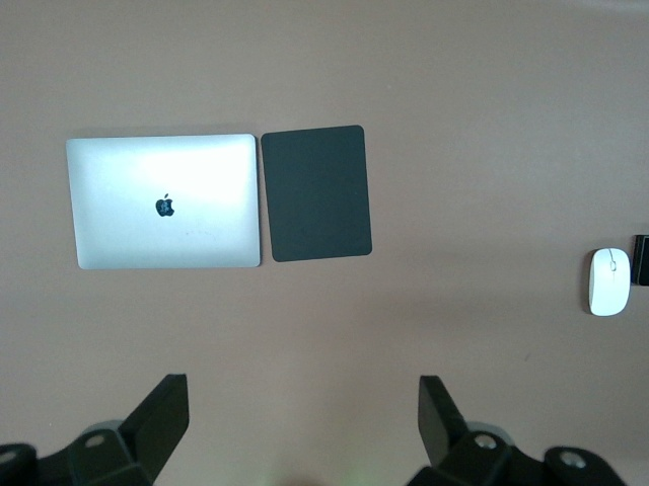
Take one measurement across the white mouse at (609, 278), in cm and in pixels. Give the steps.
True size ≈ 11.1 cm
Opposite edges: (609, 248), (609, 315)
Apparent size = 315 − 248 = 67 px
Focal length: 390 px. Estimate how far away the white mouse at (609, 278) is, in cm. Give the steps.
Distance = focal length × true size ÷ apparent size = 390 × 11.1 ÷ 67 = 64.6 cm
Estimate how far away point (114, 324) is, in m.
0.66
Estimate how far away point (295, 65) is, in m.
0.61
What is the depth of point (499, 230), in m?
0.64
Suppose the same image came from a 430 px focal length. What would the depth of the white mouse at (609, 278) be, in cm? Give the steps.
Distance = focal length × true size ÷ apparent size = 430 × 11.1 ÷ 67 = 71.2 cm
